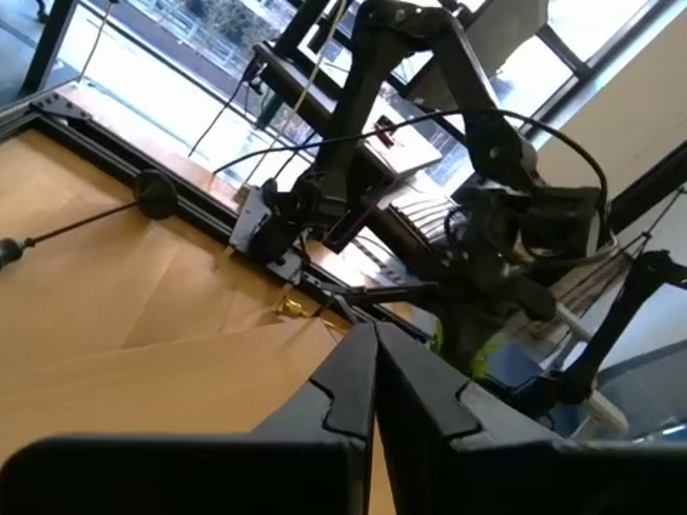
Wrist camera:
Operator: From the camera, how far is point (647, 149)? Use metres. Just the number.
Robot: 3.00
Operator: How far apart, point to point, are point (647, 149) and point (424, 215)? Use metres. Just the number.
Robot: 2.54
Operator: Depth estimate for point (616, 106), please. Use metres. Just the number.
Robot: 3.07
Operator: Give me the range from the camera to point (424, 215). Use metres. Just the number.
Robot: 1.22
